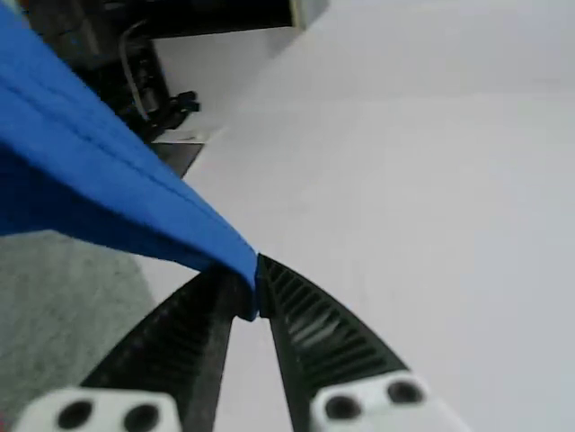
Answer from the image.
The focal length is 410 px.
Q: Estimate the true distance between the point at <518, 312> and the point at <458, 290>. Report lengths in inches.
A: 2.6 inches
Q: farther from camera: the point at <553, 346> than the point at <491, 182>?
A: no
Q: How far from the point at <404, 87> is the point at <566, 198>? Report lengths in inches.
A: 17.0 inches
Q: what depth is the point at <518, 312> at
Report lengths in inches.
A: 17.7 inches
